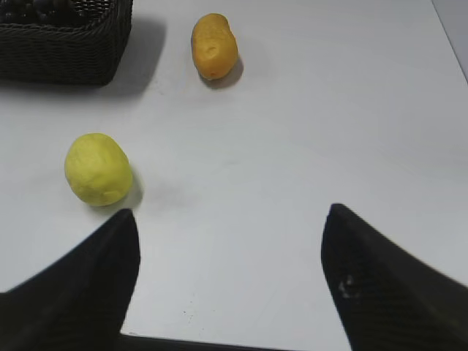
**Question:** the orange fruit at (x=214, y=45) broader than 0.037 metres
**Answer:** yes

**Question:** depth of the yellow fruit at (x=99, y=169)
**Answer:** 0.356 metres

